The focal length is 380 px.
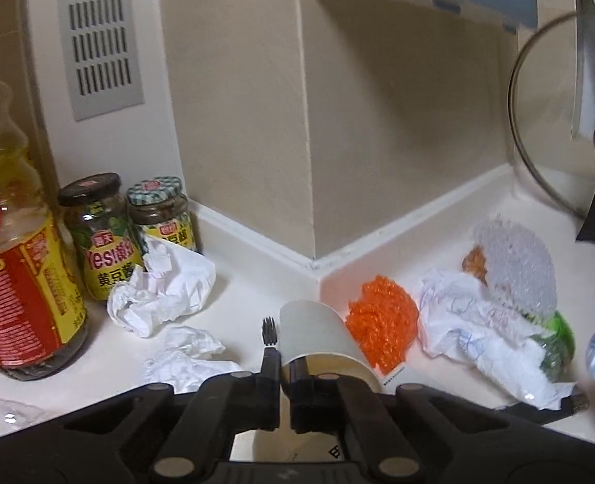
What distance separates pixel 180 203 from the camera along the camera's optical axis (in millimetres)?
380

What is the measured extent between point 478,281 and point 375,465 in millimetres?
250

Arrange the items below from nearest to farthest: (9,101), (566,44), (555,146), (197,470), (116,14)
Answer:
(197,470) → (9,101) → (116,14) → (566,44) → (555,146)

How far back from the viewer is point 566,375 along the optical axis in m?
0.24

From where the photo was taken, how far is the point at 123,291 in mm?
321

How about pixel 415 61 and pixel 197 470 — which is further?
pixel 415 61

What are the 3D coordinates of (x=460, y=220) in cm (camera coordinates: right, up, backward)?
(19.7, 2.8, -43.4)

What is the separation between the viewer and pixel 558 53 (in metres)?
0.44

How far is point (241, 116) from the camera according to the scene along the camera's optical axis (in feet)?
1.01

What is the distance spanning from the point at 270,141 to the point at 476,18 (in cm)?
23.0

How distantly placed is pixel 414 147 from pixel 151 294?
0.28 meters

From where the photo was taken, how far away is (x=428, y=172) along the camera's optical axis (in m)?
0.38

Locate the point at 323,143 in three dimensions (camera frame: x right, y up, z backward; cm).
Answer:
(1.9, 7.1, -26.8)

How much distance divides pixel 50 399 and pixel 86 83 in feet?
1.02

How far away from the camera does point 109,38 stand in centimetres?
33.1

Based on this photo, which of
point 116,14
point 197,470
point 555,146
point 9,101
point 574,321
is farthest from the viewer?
point 555,146

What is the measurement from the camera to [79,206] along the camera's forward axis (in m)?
0.31

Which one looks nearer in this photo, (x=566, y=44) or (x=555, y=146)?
(x=566, y=44)

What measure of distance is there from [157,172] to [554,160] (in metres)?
0.59

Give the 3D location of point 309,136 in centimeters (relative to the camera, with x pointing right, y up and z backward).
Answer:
(0.8, 7.3, -25.8)

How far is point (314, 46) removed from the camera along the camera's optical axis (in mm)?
234

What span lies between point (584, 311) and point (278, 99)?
1.150 ft

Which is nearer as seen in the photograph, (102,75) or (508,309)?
(508,309)
